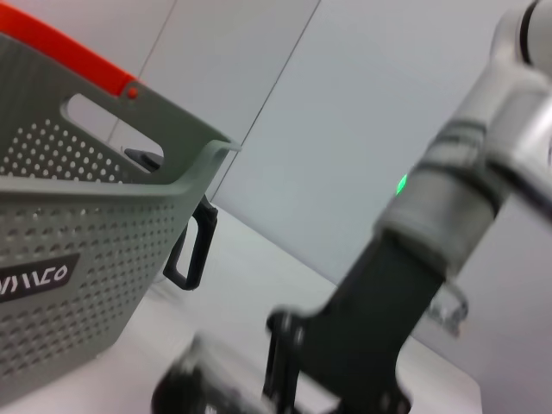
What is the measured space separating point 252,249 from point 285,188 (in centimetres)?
17.4

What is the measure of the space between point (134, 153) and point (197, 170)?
217 millimetres

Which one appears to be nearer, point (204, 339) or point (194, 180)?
point (194, 180)

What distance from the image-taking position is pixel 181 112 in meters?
0.438

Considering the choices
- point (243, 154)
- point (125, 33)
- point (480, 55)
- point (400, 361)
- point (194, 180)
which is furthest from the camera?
point (243, 154)

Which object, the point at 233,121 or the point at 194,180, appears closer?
the point at 194,180

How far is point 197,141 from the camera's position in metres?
0.431

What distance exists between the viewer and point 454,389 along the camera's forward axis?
2.562 feet

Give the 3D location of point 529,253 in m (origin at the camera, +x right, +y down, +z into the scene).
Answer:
(0.417, 0.069, 0.856)

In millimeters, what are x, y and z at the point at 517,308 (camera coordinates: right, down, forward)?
(401, 159, 864)

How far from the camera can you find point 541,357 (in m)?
0.852

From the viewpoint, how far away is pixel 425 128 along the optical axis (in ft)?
2.989

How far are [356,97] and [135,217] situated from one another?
711 millimetres

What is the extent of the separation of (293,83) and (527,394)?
0.670 m

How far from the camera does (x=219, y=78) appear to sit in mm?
832

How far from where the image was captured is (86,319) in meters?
0.339

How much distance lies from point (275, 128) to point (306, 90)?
0.091m

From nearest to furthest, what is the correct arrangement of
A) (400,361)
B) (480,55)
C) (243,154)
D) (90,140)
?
(90,140) → (400,361) → (480,55) → (243,154)

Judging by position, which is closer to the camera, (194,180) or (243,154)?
(194,180)

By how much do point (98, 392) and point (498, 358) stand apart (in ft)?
2.346

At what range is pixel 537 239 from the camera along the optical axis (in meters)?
0.851

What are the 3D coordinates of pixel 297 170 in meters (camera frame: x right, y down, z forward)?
(0.051, -0.076, 0.996)

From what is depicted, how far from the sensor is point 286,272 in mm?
862
